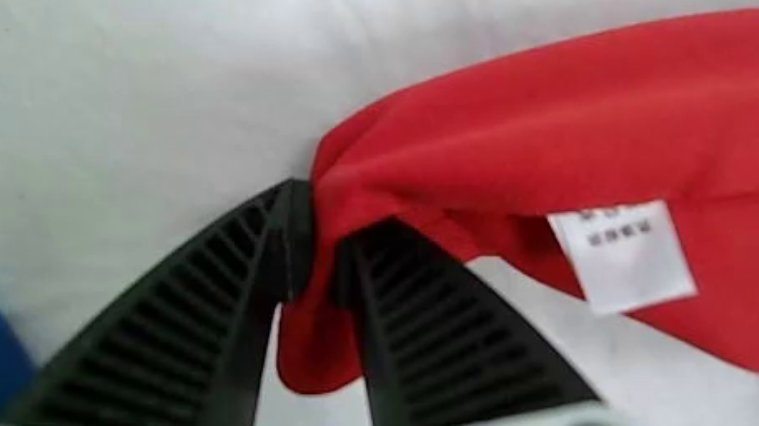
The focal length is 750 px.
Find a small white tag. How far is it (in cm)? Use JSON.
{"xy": [621, 250], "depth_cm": 12.8}
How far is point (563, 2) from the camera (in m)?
0.133
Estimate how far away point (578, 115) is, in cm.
12.4
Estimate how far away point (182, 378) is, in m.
0.089
